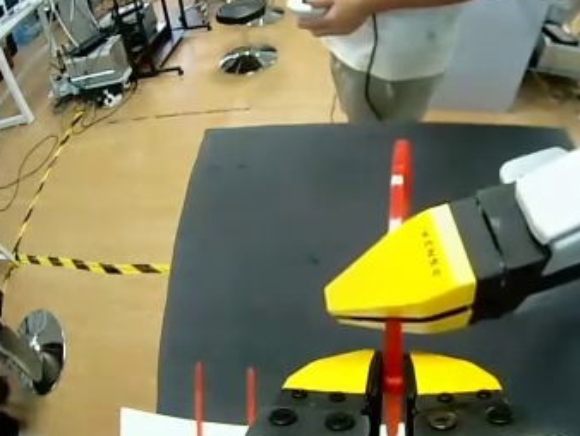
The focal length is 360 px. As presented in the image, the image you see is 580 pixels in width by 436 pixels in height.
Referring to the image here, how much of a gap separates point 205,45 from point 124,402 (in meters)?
2.249

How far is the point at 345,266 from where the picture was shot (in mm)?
451

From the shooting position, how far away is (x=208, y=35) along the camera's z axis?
2.480 m

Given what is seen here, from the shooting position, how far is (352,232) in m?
0.478

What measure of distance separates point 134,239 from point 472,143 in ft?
4.553

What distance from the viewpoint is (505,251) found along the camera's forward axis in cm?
8.1

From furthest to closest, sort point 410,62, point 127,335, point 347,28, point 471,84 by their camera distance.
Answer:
point 471,84, point 127,335, point 410,62, point 347,28

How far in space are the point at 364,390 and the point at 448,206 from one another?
0.182ft

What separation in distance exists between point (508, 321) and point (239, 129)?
51.3 centimetres

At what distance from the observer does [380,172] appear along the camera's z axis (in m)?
0.531

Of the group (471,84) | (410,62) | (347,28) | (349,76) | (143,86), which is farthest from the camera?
(143,86)

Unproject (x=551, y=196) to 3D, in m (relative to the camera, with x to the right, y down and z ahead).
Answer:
(0.066, -0.005, 0.075)

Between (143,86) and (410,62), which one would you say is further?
(143,86)

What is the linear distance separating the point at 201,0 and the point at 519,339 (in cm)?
336.5

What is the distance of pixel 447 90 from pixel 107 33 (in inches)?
88.00

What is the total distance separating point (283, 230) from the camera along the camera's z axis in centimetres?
49.2

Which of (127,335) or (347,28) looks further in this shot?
(127,335)

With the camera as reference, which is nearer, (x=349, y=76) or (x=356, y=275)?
(x=356, y=275)

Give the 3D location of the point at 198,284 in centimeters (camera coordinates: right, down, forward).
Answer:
(-12.3, 8.5, 46.2)

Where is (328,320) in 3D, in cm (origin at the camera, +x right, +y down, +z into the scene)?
(4.1, 12.0, 41.5)

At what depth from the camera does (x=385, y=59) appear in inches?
24.65

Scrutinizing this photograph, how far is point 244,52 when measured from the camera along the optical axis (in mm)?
2166

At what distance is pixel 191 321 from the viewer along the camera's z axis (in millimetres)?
434
